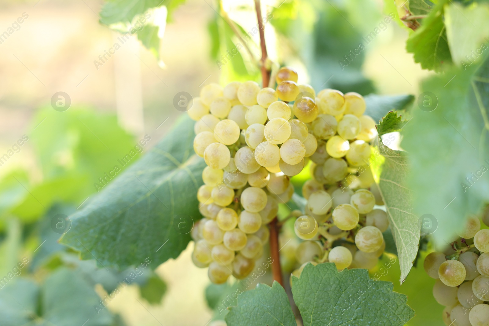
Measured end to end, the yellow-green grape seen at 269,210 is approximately 0.015 m.
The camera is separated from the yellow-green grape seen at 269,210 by 0.276 m.
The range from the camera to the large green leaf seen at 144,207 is 0.304 m.
